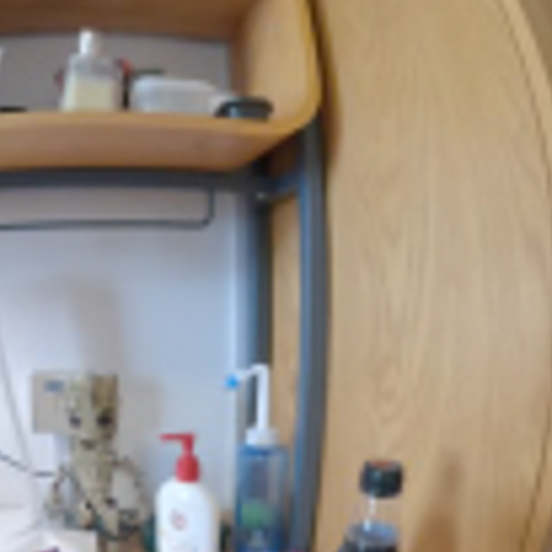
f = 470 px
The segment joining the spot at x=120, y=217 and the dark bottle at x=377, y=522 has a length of fifty-eight centimetres.
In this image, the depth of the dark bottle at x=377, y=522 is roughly twenty-six centimetres.
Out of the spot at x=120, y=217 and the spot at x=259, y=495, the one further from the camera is the spot at x=120, y=217.
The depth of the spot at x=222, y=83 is seventy-seven centimetres.
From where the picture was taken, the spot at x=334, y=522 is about fifty-two centimetres away.
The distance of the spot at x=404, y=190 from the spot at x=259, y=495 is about forty centimetres.
